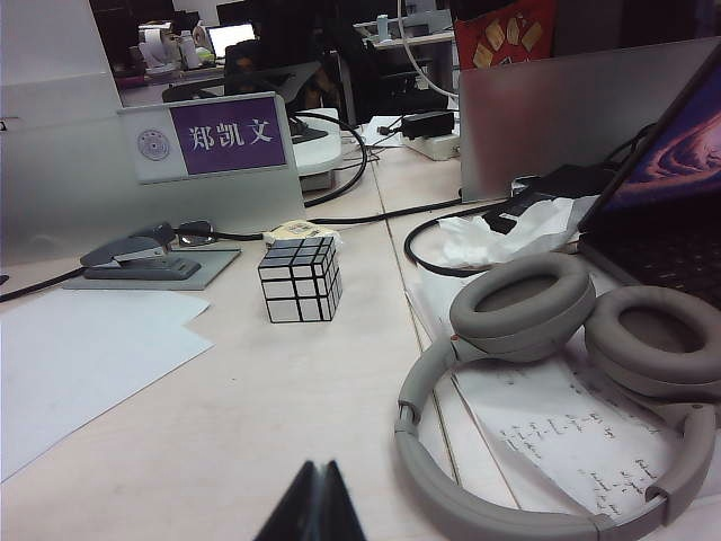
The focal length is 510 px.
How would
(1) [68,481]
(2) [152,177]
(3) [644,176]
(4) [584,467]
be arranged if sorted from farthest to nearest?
(2) [152,177] → (3) [644,176] → (1) [68,481] → (4) [584,467]

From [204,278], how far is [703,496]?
46.1cm

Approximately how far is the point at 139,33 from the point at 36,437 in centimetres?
398.0

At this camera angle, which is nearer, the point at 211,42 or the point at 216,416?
the point at 216,416

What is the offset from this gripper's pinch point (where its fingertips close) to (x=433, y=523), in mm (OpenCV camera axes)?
(43, 93, 168)

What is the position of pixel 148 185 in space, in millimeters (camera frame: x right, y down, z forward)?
(-267, -102, 628)

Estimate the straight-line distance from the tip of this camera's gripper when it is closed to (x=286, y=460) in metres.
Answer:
0.235

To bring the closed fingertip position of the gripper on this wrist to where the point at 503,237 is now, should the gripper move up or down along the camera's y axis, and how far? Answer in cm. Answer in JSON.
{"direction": "up", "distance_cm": 6.9}

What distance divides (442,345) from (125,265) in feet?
1.297

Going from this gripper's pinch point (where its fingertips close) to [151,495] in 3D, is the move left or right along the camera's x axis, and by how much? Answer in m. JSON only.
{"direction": "left", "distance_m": 0.118}

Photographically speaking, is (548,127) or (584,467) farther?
(548,127)

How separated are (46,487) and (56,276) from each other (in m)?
0.370

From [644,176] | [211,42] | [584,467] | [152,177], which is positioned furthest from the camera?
[211,42]

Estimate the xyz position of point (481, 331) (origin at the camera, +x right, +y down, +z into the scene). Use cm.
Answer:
(7.6, 4.2, 33.9)

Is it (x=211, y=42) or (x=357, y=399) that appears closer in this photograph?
(x=357, y=399)

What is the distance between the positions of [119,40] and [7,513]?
4.098 meters

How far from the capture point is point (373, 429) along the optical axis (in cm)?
32.7

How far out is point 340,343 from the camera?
417mm

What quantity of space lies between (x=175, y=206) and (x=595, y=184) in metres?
0.501

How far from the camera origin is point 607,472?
27.6 centimetres

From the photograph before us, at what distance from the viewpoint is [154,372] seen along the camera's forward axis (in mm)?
411

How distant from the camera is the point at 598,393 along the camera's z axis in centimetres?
33.0

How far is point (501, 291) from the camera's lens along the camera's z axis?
38.0cm

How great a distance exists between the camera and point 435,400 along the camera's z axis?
1.131ft

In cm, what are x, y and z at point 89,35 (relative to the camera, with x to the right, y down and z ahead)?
(-36.2, -30.5, 67.1)

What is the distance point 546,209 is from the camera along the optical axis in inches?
17.92

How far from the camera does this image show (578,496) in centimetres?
26.6
